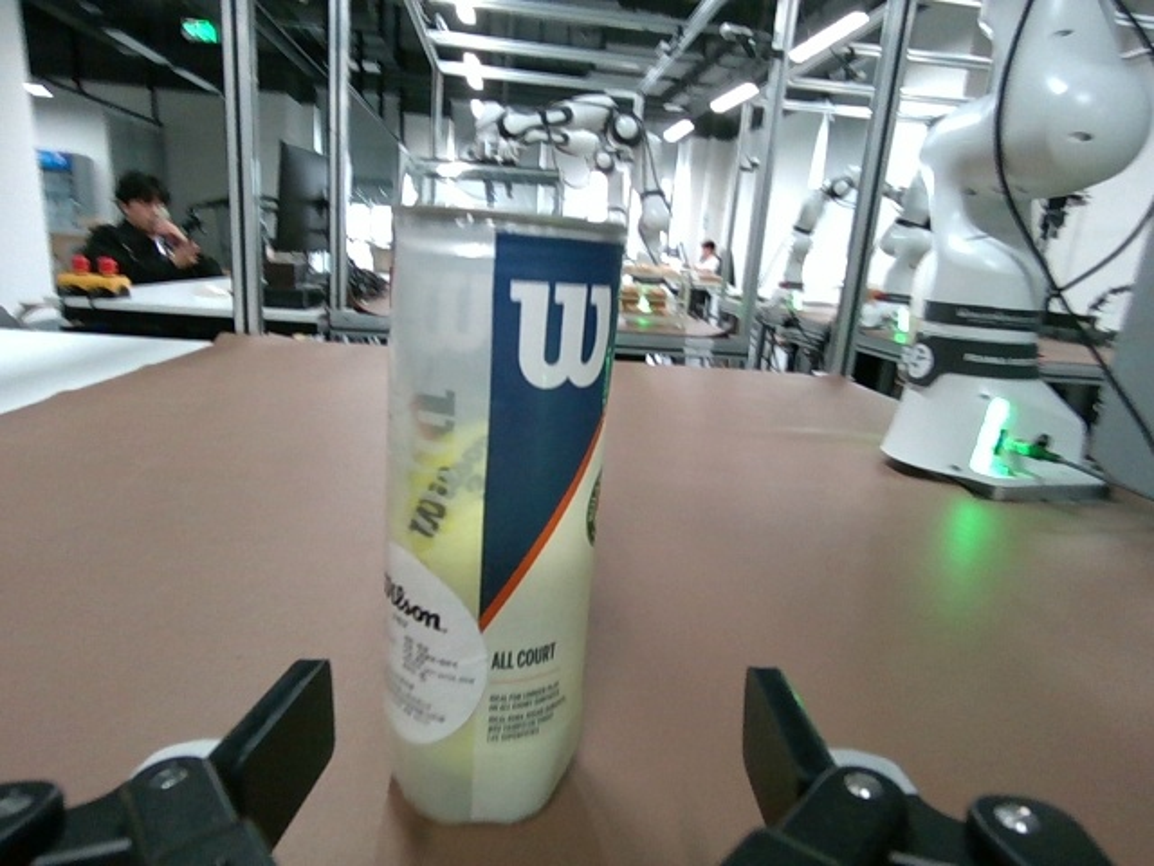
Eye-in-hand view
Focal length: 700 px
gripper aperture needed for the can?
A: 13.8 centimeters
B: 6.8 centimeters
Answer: B
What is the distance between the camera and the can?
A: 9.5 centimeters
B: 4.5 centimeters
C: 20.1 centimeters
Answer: C
